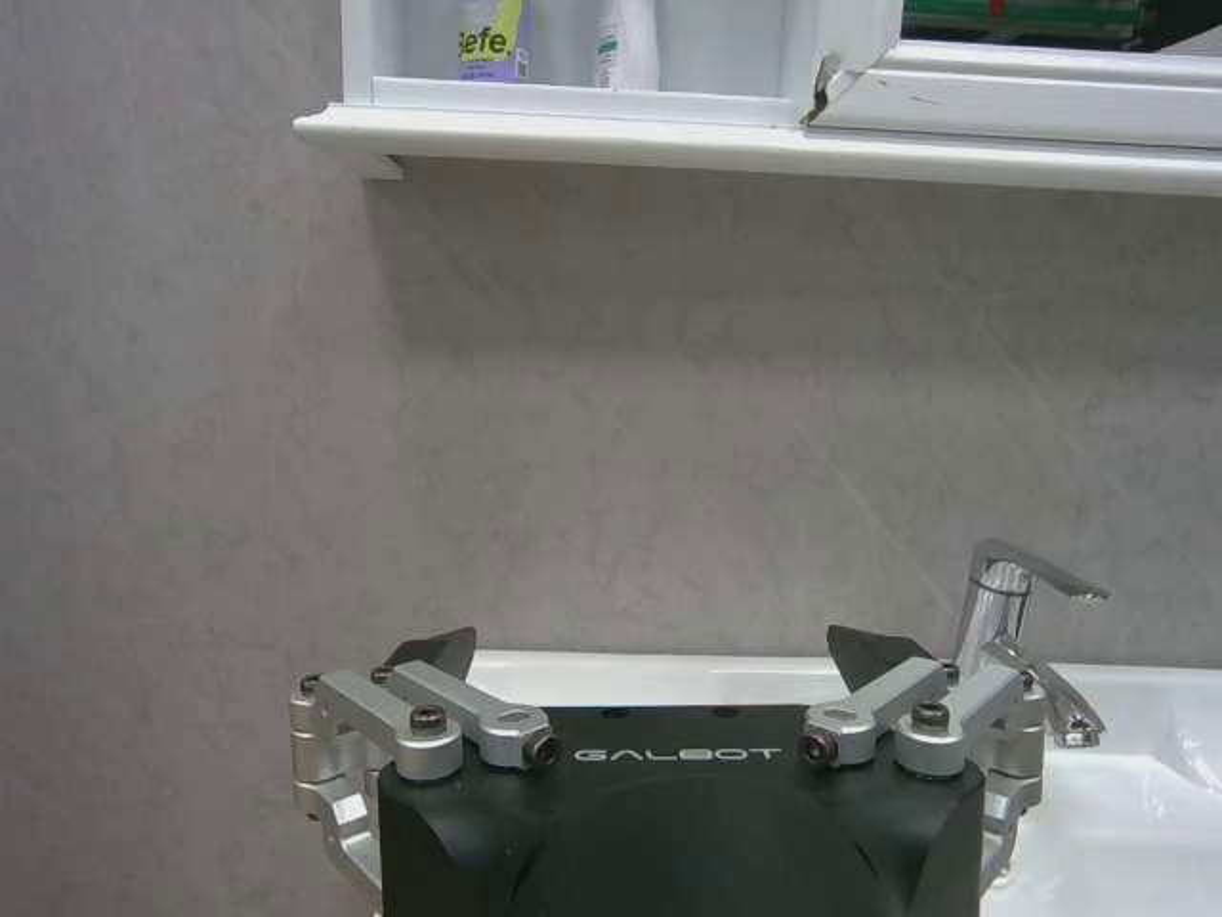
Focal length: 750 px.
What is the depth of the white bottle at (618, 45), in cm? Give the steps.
Real size ≈ 4.0 cm
Opposite edges: (596, 45), (657, 45)
Apparent size = 657 - 596 = 61 px
Depth = focal length · real size / apparent size = 750 · 4.0 / 61 = 49.2 cm
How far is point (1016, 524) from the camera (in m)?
0.612
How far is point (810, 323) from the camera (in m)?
0.574
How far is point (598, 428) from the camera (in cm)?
58.5
